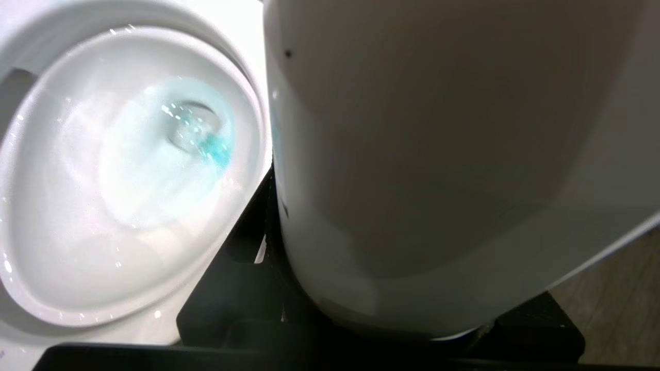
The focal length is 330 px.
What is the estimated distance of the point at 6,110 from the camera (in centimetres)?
37.0

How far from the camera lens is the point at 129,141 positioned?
0.50 m

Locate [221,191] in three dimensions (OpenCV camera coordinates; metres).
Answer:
(-0.169, 0.010, 0.503)

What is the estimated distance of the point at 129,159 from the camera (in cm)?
50.1

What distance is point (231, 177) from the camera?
19.90 inches

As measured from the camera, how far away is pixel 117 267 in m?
0.45

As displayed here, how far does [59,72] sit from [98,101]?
57 mm

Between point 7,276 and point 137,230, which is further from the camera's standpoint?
point 137,230

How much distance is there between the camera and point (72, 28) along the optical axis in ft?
1.21

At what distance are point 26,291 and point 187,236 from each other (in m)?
0.18

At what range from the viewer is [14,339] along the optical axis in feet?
1.20

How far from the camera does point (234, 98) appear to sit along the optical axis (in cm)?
47.9

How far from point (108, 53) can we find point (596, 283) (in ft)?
3.98

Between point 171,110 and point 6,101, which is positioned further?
point 171,110

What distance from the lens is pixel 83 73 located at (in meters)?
0.42

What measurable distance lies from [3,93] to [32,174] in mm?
103

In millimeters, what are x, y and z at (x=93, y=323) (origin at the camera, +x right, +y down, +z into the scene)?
(-285, 166, 387)

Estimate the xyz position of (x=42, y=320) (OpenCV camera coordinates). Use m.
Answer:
(-0.341, 0.160, 0.381)

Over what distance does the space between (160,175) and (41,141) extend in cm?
15.1

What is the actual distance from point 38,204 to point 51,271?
0.09 m

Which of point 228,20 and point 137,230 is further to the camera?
point 137,230
